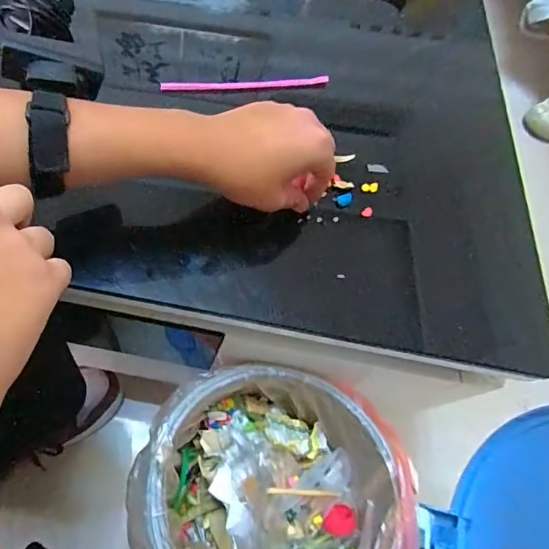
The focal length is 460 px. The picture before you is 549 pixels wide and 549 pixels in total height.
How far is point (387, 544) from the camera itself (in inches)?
16.65

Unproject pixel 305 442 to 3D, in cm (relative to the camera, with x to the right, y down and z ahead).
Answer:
(2.1, 17.2, 50.1)

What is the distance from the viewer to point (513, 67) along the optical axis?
137.8 cm

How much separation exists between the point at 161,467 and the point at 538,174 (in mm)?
1045

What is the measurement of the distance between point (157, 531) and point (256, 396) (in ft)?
0.626

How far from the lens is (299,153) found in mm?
325

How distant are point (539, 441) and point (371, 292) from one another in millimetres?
162

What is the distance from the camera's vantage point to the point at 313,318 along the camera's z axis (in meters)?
0.390

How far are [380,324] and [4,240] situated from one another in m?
0.302

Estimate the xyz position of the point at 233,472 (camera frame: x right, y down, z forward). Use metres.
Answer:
(-0.051, 0.201, 0.480)

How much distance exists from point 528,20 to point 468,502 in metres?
1.002

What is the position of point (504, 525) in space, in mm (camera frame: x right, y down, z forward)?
(169, 196, 422)

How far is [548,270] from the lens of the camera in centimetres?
115.3

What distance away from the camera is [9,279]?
17.4cm

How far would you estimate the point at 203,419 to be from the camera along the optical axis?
0.505 meters

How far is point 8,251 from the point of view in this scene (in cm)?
18.2

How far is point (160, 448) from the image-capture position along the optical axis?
403 mm
